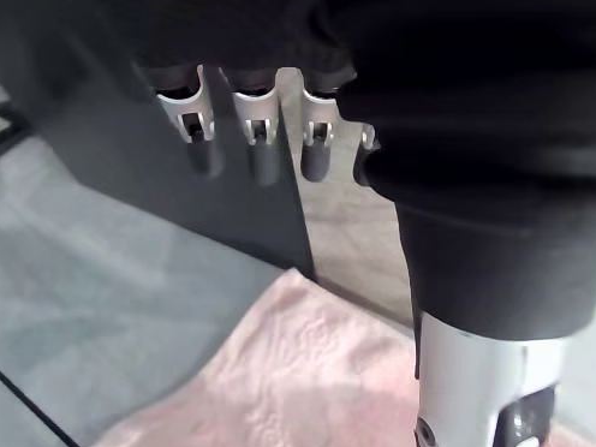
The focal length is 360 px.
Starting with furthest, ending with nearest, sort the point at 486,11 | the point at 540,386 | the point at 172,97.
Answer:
the point at 172,97 > the point at 540,386 > the point at 486,11

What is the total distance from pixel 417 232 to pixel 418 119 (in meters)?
0.023

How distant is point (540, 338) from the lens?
68mm

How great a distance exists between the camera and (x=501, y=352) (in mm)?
70

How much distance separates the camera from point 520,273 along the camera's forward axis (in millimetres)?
63

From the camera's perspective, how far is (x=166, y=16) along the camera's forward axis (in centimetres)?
7.9

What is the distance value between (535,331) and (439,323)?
0.017m

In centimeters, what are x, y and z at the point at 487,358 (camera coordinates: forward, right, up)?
(7.2, 3.8, -2.7)

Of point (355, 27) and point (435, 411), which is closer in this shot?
point (355, 27)

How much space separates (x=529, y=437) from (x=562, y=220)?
52mm

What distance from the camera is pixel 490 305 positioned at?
6.7 cm

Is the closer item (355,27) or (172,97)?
(355,27)

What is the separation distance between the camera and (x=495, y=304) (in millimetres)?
67

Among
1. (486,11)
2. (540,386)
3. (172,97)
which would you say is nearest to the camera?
(486,11)

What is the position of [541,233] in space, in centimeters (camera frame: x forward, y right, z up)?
(5.7, 3.8, -0.2)

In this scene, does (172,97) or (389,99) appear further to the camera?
(172,97)

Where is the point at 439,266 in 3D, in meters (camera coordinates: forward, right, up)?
(0.071, 0.028, -0.008)

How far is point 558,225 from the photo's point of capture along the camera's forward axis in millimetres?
56

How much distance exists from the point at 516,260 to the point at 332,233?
0.282 metres

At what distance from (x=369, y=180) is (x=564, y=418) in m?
0.357

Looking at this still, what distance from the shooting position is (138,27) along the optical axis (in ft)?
0.275

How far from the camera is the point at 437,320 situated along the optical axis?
76mm
